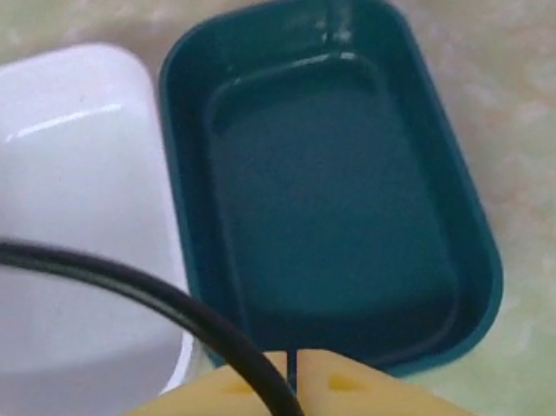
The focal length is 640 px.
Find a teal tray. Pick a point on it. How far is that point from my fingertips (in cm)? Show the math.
Where the fingertips would meet: at (293, 385), depth ≈ 9.3 cm
Teal tray: at (336, 234), depth ≈ 41.1 cm
Forward = object depth - fingertip depth = 41.1 - 9.3 = 31.8 cm
Right of the fingertips ≈ 3.4 cm
Down from the fingertips ≈ 2.6 cm
Total distance = sqrt(forward^2 + right^2 + down^2) = sqrt(31.8^2 + 3.4^2 + 2.6^2) = 32.1 cm
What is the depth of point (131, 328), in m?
0.40
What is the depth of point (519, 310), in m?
0.38
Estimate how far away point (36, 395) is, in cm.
39.2
